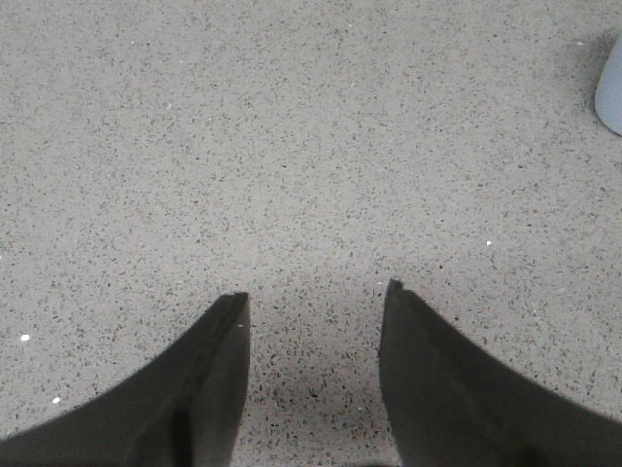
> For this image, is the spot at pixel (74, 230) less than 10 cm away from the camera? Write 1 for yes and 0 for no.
0
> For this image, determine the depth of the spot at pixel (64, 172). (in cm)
Roughly 35.3 cm from the viewpoint.
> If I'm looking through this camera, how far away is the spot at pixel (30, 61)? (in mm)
It's roughly 400 mm from the lens.
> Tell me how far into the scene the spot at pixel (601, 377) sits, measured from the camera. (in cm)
About 27.4 cm from the camera.
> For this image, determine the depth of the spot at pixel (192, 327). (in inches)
Approximately 3.8 in.
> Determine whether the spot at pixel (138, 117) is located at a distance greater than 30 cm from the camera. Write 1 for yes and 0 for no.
1
